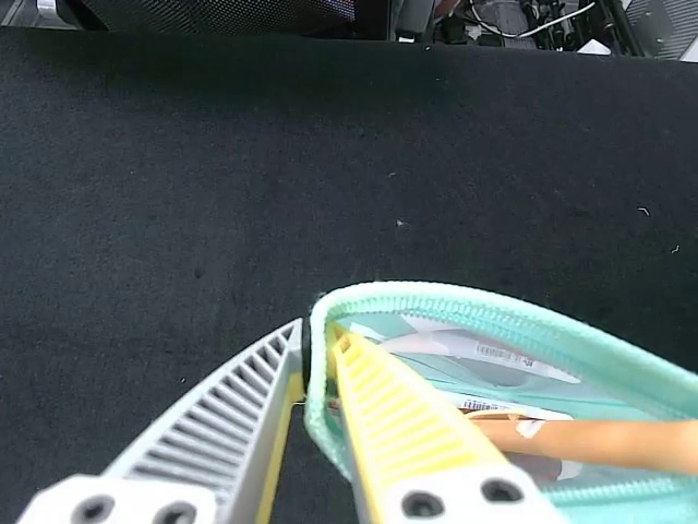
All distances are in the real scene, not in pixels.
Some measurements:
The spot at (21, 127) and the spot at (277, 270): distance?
7.5 inches.
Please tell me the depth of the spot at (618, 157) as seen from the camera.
12.3 inches.
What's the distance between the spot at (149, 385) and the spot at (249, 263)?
3.4 inches.
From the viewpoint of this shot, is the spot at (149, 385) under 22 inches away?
Yep.
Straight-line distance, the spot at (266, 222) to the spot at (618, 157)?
8.8 inches.
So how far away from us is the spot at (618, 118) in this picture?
12.6 inches.
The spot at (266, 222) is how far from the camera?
11.8 inches.
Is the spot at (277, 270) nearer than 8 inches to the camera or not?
Nope.
